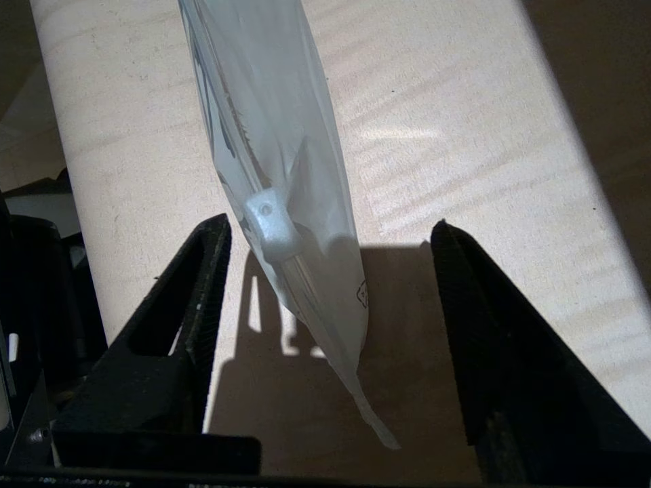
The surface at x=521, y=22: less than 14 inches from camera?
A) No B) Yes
B
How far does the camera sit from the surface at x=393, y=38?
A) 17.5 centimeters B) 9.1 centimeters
A
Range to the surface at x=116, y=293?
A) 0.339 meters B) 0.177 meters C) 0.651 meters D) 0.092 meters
B
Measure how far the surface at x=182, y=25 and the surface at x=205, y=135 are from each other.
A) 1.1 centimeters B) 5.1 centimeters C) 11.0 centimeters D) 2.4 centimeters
B
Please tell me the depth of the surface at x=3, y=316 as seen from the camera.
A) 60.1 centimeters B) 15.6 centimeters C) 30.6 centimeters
C
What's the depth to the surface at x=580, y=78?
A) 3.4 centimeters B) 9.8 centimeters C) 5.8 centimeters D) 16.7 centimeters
D
